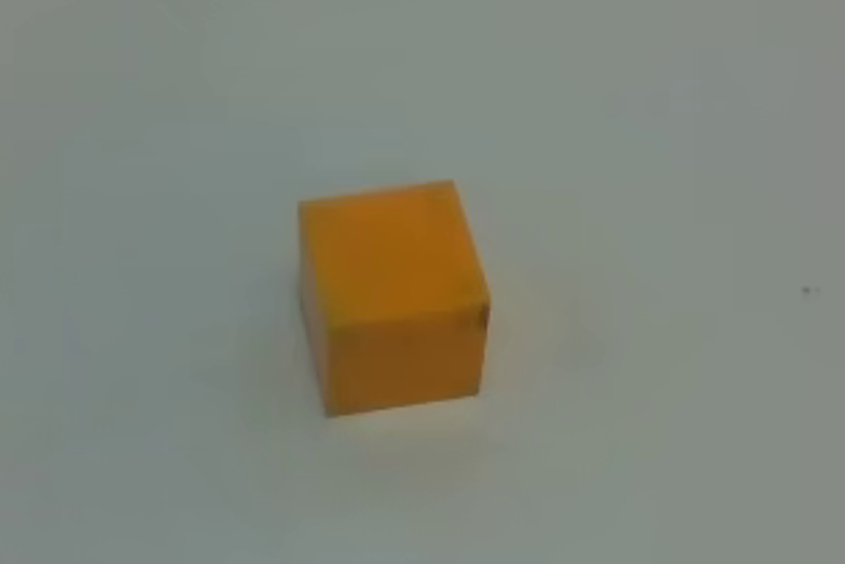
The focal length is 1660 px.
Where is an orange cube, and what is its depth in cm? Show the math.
Location: (394, 295)
Endpoints: (380, 191), (412, 403)
Span in the image = sqrt((412 - 380)^2 + (403 - 191)^2) = 214 px
Actual span ≈ 5.5 cm
Depth = focal length * actual span / span in the image = 1660 * 5.5 / 214 = 42.7 cm
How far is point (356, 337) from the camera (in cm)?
40.2
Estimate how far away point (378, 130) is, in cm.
49.1
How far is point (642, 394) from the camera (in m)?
0.43
